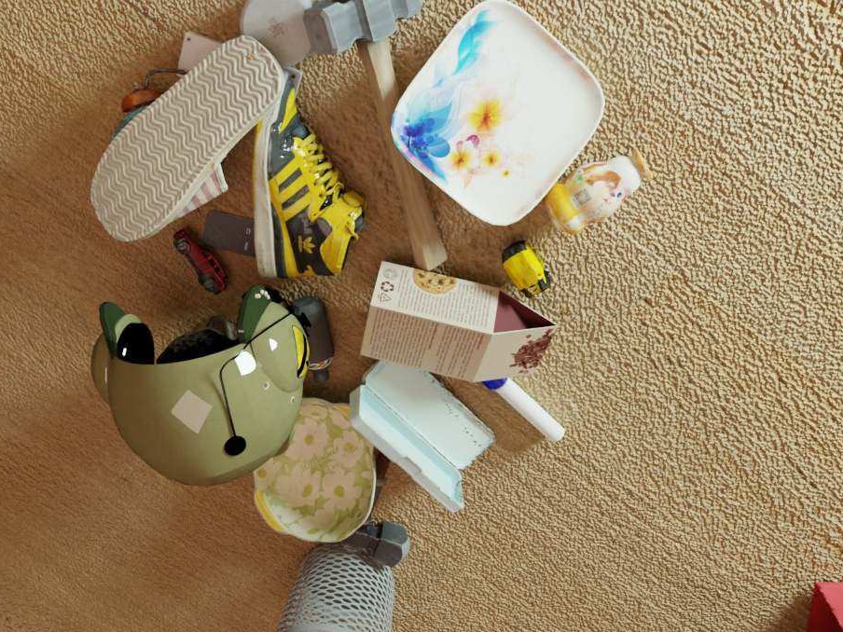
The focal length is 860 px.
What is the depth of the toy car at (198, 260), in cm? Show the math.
Edges: (179, 229), (221, 292)
Physical size across the view ≈ 9.2 cm
Size in the image = √((221 − 179)² + (292 − 229)²) = 76 px
Depth = focal length × physical size / size in the image = 860 × 9.2 / 76 = 104.1 cm
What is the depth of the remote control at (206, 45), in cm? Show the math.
Edges: (180, 49), (302, 78)
Physical size across the view ≈ 13.9 cm
Size in the image = √((302 − 180)² + (78 − 49)²) = 125 px
Depth = focal length × physical size / size in the image = 860 × 13.9 / 125 = 95.6 cm
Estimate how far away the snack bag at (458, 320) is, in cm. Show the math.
Edges: (368, 307), (546, 350)
Physical size across the view ≈ 21.2 cm
Size in the image = √((546 − 368)² + (350 − 307)²) = 183 px
Depth = focal length × physical size / size in the image = 860 × 21.2 / 183 = 99.6 cm
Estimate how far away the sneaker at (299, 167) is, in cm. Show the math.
Edges: (289, 78), (287, 278)
Physical size across the view ≈ 22.1 cm
Size in the image = √((289 − 287)² + (278 − 78)²) = 200 px
Depth = focal length × physical size / size in the image = 860 × 22.1 / 200 = 95.0 cm
